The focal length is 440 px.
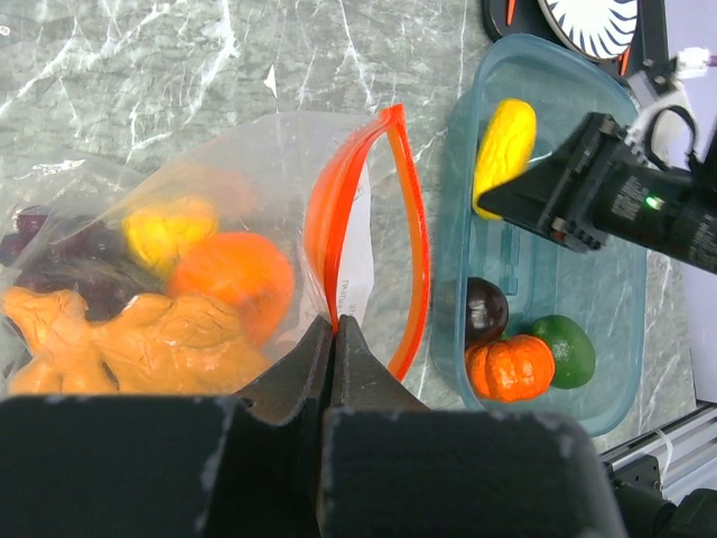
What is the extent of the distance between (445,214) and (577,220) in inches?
5.07

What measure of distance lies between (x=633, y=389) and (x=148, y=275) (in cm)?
46.1

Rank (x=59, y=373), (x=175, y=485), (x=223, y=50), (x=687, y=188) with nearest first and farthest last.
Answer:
(x=175, y=485) < (x=59, y=373) < (x=687, y=188) < (x=223, y=50)

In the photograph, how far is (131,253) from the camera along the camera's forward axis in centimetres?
26.0

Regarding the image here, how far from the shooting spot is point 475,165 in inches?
16.29

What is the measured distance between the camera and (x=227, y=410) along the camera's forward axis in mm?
35

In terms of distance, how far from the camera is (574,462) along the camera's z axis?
0.101 feet

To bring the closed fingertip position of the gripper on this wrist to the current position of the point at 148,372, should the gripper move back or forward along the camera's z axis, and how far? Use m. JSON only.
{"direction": "forward", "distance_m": 0.071}

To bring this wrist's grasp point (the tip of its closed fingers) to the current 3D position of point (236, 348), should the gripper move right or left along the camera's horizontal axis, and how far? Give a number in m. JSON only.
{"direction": "left", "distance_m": 0.058}

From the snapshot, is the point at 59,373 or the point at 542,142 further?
the point at 542,142

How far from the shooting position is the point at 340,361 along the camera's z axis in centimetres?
10.3

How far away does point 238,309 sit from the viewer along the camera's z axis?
0.781ft

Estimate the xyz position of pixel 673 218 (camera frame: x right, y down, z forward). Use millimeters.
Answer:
(216, -37, 296)

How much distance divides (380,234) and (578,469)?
1.228 ft

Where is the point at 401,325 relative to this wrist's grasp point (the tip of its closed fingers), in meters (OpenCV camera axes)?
(0.047, 0.032, 0.259)

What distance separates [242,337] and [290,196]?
155 millimetres

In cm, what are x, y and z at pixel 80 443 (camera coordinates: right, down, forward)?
(-2.0, 1.2, 3.1)

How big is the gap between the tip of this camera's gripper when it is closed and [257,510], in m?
0.102

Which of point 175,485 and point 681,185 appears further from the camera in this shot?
point 681,185

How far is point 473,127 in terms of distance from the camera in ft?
1.211

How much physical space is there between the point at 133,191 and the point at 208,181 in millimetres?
52

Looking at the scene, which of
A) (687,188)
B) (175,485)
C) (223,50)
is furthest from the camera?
(223,50)

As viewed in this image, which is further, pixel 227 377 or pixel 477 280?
pixel 477 280

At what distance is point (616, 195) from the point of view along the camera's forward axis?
32.3cm

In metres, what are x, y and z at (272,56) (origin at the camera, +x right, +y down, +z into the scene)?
(-0.071, -0.180, 0.365)

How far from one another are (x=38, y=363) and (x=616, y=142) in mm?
392

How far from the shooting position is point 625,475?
1.756 ft
